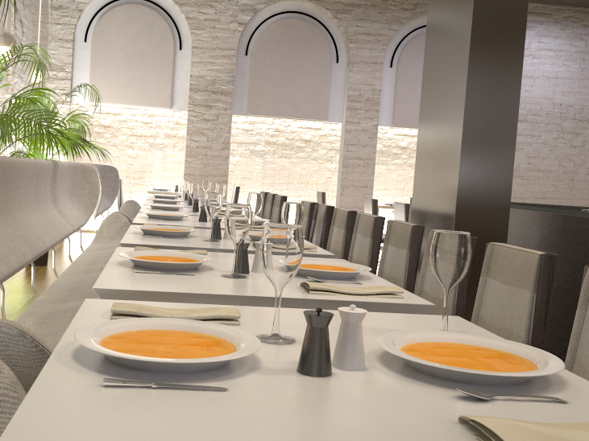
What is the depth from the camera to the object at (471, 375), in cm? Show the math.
Opposite edges: (378, 339), (562, 370)
Actual span parallel to the image plane ≈ 33.7 cm
Span in the image = sqrt((562 - 378)^2 + (370 - 339)^2) = 187 px
Focal length ≈ 710 px
Depth = focal length * actual span / span in the image = 710 * 33.7 / 187 = 128.0 cm
